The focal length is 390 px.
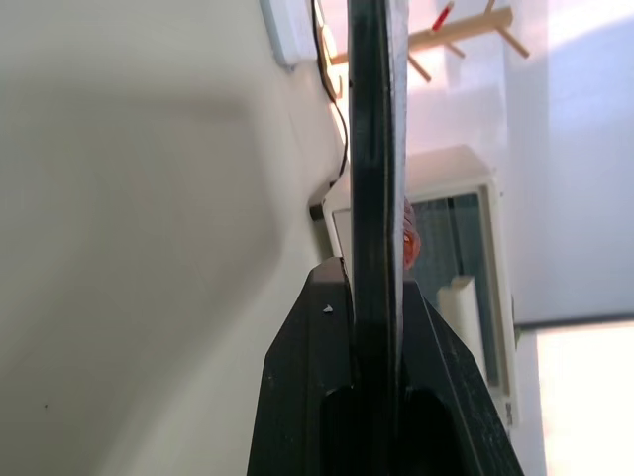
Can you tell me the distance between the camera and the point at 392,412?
2.46 inches

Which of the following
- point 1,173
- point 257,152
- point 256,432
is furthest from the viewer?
point 257,152

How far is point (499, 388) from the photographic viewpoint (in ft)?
1.477

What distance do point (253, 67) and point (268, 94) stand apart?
3.2 cm

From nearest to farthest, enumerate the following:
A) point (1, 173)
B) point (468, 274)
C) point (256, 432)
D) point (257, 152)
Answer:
point (256, 432) → point (1, 173) → point (257, 152) → point (468, 274)

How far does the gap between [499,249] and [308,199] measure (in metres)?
0.201

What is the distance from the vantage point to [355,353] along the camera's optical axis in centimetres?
6.3

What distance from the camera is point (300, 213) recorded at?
1.295 feet

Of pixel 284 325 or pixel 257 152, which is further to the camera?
pixel 257 152

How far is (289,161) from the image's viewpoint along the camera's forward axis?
0.386m

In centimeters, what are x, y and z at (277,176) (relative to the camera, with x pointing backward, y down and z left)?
(-34.9, -5.8, 3.4)

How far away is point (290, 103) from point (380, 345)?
0.393 metres

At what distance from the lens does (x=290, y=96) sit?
42.1cm

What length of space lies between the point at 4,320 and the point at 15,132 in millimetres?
60

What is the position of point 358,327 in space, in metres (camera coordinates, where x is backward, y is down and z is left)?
(-0.063, 0.014, -0.007)

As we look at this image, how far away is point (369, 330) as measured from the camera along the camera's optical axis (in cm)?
6.2

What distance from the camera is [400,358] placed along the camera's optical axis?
6.3 cm

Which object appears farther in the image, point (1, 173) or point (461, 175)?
point (461, 175)

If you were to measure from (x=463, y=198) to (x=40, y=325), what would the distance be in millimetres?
362

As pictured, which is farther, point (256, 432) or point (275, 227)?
point (275, 227)

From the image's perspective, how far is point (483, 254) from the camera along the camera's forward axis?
1.292 feet

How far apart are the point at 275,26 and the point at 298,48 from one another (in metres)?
0.032

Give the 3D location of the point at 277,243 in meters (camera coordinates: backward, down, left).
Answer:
(-0.324, 0.003, 0.032)
